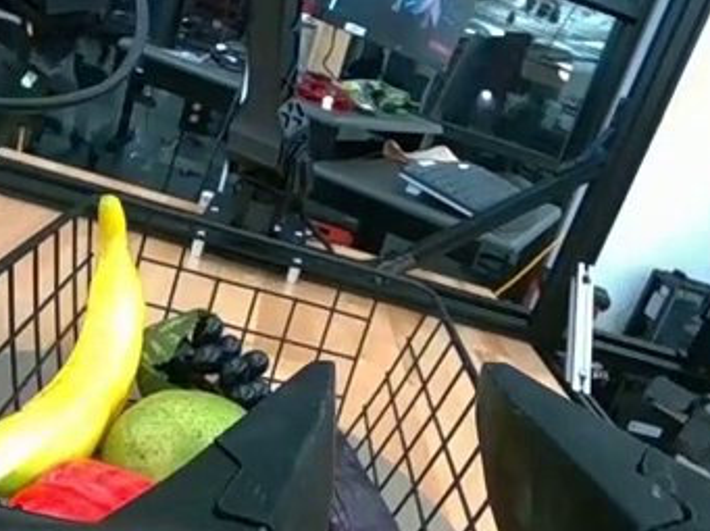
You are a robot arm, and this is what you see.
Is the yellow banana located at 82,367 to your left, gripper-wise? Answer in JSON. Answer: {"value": true}
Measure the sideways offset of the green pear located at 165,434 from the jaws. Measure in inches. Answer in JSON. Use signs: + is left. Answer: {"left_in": 3.7}
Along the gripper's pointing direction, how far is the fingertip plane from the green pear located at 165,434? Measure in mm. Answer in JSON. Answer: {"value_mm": 171}
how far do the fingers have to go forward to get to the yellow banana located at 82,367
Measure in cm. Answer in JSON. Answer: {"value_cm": 17.8}
